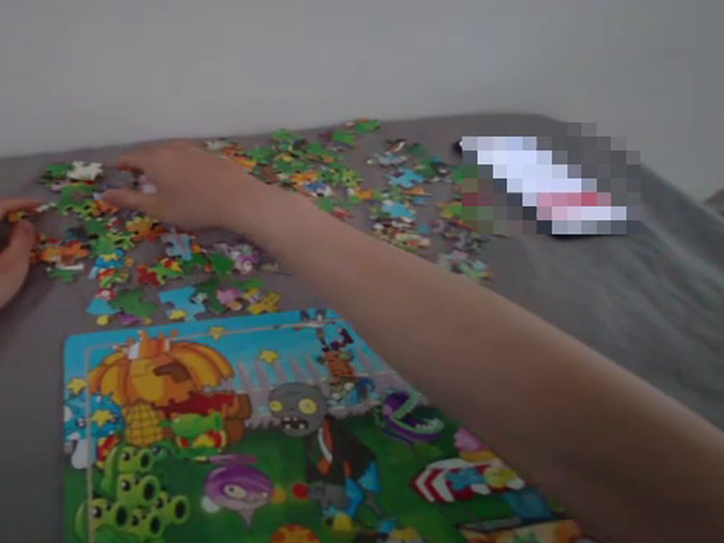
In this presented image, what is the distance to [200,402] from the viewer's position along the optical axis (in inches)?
11.68

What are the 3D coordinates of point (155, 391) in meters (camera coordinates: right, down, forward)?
(-0.120, 0.098, 0.292)

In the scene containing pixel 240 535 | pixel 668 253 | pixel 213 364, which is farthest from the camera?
pixel 668 253

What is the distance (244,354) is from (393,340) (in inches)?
3.93

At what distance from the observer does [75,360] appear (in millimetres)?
285

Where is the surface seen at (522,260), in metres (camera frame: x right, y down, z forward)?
(0.113, -0.015, 0.446)

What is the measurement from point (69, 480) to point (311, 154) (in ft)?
1.273

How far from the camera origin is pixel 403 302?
10.81 inches

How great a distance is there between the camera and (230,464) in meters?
0.281

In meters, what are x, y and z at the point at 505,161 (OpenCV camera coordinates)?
(0.122, -0.133, 0.499)

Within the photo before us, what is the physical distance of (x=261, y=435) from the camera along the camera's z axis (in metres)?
0.297

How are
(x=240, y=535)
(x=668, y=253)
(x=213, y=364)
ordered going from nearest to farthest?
(x=240, y=535) < (x=213, y=364) < (x=668, y=253)

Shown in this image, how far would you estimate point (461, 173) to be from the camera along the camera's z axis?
51.6 centimetres

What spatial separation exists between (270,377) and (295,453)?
53 mm

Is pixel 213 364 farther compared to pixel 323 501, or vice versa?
pixel 213 364

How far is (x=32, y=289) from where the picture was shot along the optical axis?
304mm

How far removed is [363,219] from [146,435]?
271 mm

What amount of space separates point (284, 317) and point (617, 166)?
0.422 meters

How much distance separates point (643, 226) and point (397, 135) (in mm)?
220

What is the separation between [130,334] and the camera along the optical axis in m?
0.309

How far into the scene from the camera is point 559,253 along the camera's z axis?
1.512 ft
